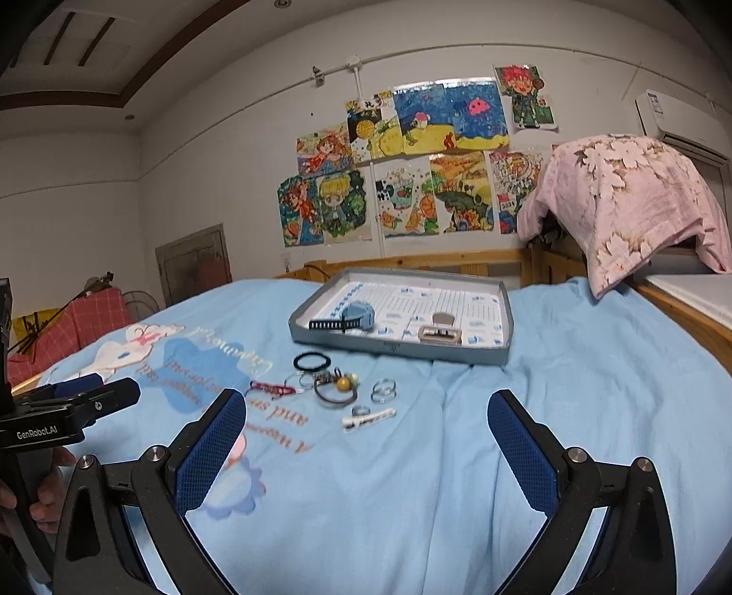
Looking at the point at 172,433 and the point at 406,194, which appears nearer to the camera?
the point at 172,433

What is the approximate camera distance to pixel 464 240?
4.022ft

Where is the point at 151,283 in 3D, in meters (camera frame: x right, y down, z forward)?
(-1.952, -0.149, 2.125)

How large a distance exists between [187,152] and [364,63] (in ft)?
4.592

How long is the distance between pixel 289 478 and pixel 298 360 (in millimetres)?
241

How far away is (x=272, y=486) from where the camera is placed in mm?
184

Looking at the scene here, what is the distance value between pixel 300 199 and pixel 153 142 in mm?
1780

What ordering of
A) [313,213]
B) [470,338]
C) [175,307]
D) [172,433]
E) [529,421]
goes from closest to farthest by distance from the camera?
1. [529,421]
2. [172,433]
3. [470,338]
4. [175,307]
5. [313,213]

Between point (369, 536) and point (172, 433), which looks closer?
point (369, 536)

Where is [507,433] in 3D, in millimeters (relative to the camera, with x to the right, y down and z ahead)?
(49, 46, 84)

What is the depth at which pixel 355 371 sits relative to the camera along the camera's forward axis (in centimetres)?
39.5

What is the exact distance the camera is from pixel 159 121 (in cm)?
169.0

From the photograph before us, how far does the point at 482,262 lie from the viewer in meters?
1.175

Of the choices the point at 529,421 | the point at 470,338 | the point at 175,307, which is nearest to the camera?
the point at 529,421

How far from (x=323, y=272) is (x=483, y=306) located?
100.2 centimetres

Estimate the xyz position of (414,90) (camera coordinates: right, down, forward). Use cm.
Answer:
(23.0, -98.3, 110.6)

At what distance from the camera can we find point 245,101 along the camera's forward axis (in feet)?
4.578

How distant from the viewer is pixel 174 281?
1.991 m

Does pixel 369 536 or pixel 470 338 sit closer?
pixel 369 536

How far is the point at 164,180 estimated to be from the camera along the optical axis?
5.888 ft

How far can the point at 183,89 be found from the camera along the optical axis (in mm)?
1477

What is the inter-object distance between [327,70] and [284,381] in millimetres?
1568

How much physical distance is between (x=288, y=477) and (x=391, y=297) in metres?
0.415
